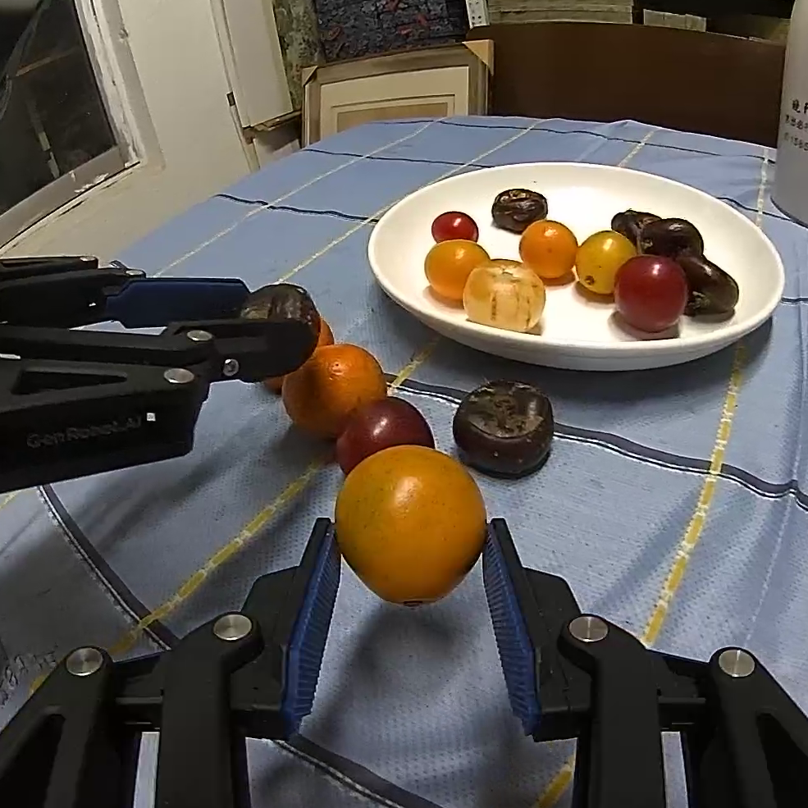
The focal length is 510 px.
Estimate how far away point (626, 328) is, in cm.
24.5
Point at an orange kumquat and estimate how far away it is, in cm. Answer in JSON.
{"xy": [411, 522], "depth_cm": 10.2}
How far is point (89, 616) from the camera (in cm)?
17.1
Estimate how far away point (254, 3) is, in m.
1.137
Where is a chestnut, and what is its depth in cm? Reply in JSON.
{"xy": [282, 307], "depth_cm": 17.5}
